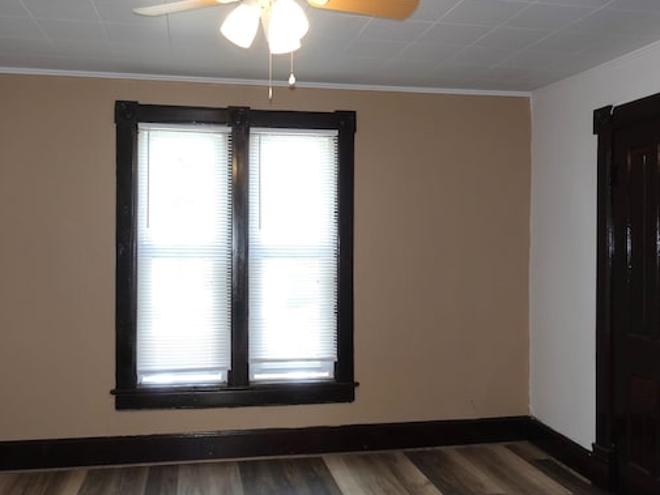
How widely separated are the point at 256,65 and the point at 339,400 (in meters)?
2.30

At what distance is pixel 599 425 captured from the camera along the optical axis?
3.64 metres

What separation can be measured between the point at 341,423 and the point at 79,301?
196 cm

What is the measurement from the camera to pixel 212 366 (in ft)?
12.7

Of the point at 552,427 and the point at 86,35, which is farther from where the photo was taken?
the point at 552,427

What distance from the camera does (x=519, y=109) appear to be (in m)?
4.36

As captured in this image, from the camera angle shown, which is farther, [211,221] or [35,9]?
[211,221]

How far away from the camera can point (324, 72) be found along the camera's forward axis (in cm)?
376

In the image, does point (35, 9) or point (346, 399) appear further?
point (346, 399)

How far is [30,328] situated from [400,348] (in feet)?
8.16

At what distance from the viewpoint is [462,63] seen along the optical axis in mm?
3599

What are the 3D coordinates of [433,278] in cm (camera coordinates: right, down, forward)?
(74, 22, 422)

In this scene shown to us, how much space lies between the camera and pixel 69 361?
12.1 ft

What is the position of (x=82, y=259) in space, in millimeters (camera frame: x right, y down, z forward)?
(-1612, 77, 3714)

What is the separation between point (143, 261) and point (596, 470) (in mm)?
3113

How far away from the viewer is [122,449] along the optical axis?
373cm

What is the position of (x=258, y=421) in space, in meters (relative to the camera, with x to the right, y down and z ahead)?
(-0.49, 1.18, 3.94)

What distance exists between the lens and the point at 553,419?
162 inches

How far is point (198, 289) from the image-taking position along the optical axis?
3859 millimetres

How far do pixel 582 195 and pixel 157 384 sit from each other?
3034 millimetres

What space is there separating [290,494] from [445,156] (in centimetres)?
250
